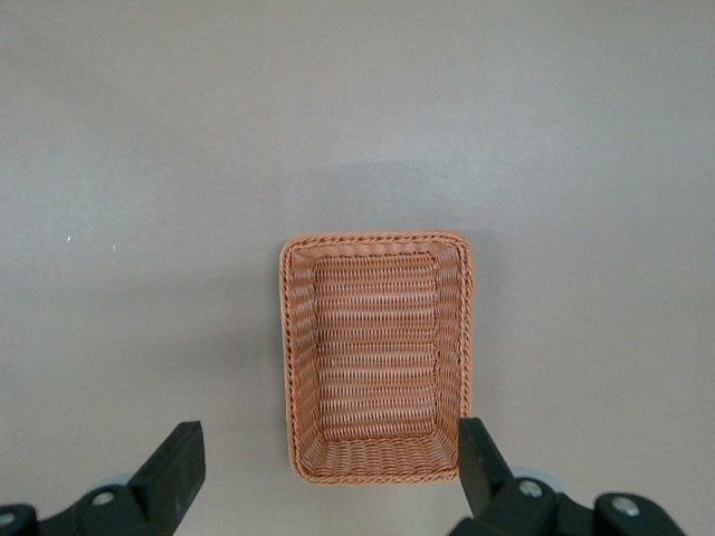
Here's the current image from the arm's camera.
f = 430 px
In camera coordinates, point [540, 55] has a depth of 55.5 centimeters.
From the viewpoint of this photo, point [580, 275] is 59.3 centimeters away.
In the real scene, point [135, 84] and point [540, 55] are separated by 53.4 centimeters, point to point.
